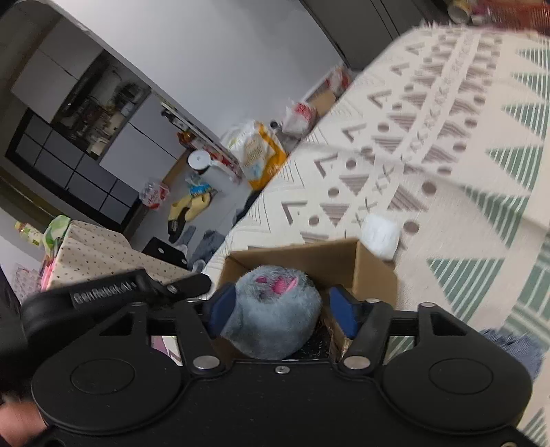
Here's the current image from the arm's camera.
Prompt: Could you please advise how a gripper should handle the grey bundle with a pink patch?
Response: Squeeze gently from both sides.

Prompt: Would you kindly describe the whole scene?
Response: A black gripper is held over a table covered with a pale cloth patterned with triangles and dots. A brown open box holds a soft grey bundle with a pink patch, and a small white object sits nearby. Beyond the table, bags and other household items are on the floor near white cabinets and a dark oven-like appliance.

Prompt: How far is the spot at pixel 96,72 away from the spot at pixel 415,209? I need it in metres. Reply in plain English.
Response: The 3D distance between the spot at pixel 96,72 and the spot at pixel 415,209 comes to 2.93 m.

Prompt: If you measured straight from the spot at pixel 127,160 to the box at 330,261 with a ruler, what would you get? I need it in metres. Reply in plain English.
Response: The Euclidean distance from the spot at pixel 127,160 to the box at 330,261 measures 2.48 m.

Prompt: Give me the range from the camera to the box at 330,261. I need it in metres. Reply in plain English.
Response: The box at 330,261 appears at a camera distance of 0.22 m.

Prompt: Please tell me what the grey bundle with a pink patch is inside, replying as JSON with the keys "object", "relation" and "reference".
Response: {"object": "grey bundle", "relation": "in", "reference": "brown box"}

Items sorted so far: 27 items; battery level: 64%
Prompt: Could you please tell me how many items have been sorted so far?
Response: So far, 27 items have been sorted.

